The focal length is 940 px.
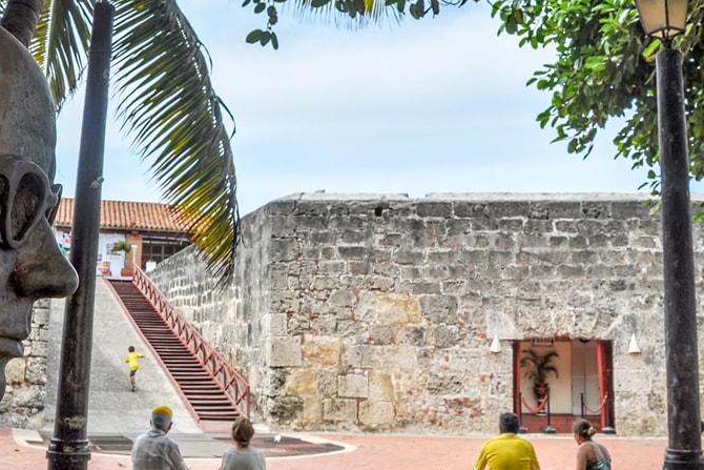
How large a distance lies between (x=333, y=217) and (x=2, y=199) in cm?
1356

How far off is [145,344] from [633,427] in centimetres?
938

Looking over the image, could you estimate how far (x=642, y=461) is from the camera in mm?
12717

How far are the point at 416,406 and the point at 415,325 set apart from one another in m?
1.29

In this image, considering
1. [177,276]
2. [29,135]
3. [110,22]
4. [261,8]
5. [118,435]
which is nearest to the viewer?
[29,135]

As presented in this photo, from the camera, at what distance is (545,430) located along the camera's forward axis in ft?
55.0

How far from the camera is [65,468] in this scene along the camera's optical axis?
207 inches

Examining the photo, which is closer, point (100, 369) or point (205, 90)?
point (205, 90)

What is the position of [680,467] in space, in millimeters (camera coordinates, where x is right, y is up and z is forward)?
(1919, -1362, 5830)

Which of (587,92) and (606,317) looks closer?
(587,92)

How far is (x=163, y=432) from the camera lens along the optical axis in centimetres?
679

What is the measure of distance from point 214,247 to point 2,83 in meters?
4.36

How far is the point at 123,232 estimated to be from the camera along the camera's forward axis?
32.3 m

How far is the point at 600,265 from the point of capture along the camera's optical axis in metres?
16.0

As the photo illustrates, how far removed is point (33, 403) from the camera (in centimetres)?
1333

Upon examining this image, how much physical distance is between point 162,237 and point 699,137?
88.2ft

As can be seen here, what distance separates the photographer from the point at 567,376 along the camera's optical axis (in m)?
18.7

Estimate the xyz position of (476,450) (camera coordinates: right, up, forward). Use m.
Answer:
(1.75, -3.06, 13.77)

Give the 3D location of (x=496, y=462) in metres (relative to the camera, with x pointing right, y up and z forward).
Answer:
(1.07, -1.70, 7.29)

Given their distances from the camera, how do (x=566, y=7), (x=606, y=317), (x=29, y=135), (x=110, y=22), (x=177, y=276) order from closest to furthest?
(x=29, y=135) < (x=110, y=22) < (x=566, y=7) < (x=606, y=317) < (x=177, y=276)

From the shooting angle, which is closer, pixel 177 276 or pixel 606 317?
pixel 606 317

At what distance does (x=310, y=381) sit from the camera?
1535cm

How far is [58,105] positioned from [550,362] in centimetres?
1319
